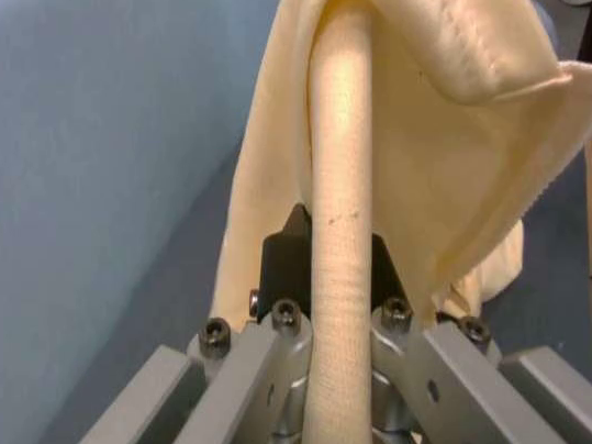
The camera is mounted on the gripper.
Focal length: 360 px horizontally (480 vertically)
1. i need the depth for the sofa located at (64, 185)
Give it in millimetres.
491 mm
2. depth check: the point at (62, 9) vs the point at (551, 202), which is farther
the point at (551, 202)
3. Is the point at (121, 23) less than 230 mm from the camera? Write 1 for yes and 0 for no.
0
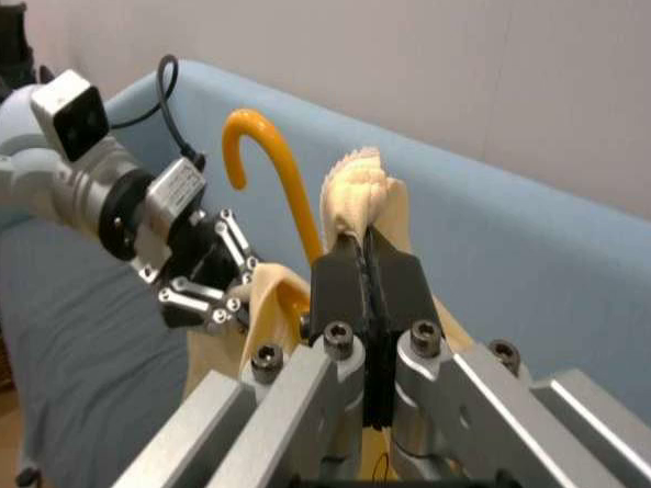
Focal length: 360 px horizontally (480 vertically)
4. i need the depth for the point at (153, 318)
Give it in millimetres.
851 mm
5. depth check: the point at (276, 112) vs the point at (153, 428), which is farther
the point at (276, 112)
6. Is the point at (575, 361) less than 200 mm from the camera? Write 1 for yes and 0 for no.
0
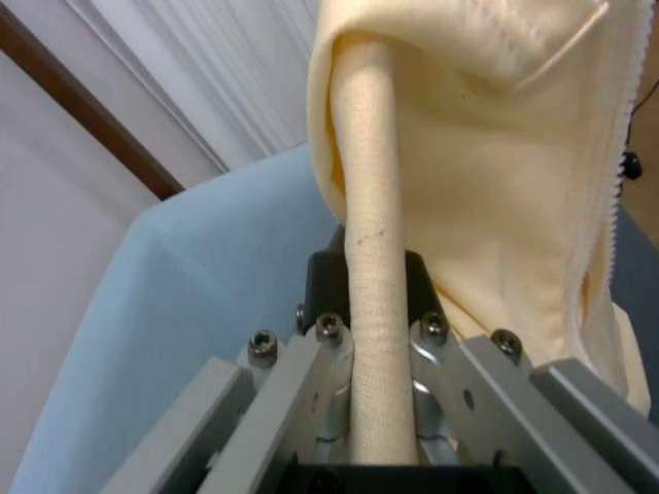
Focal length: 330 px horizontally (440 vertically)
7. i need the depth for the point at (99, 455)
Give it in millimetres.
417 mm
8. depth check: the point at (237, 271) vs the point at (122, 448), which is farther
the point at (237, 271)
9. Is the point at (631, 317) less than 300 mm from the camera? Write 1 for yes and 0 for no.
0
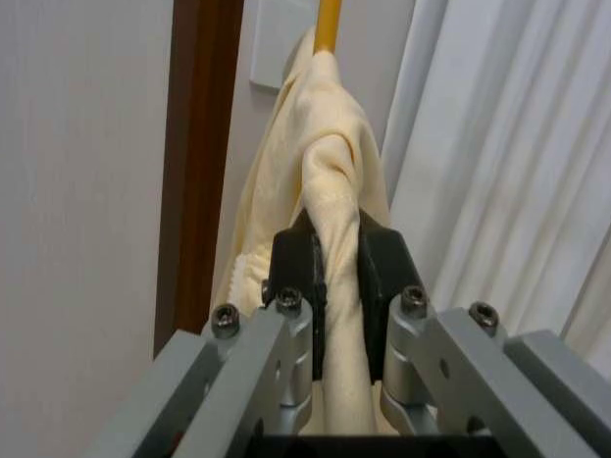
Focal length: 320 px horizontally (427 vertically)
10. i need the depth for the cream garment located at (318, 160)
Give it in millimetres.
131 mm
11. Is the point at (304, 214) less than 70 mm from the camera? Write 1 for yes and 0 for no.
0
